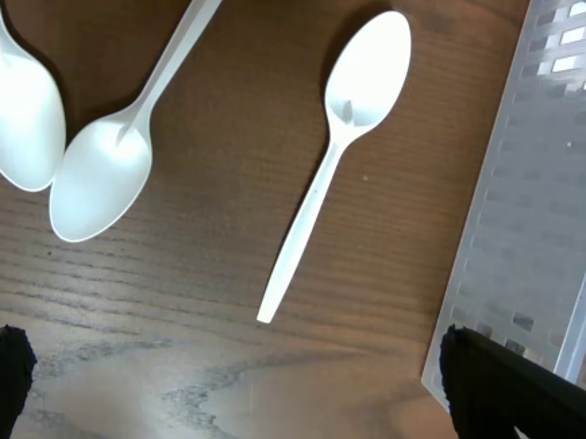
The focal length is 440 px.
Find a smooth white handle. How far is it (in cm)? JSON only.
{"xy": [311, 208], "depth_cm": 23.1}
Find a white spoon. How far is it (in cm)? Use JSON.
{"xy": [370, 69], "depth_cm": 21.8}
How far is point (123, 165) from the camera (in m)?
0.201
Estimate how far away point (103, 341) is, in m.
0.220
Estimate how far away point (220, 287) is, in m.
0.229
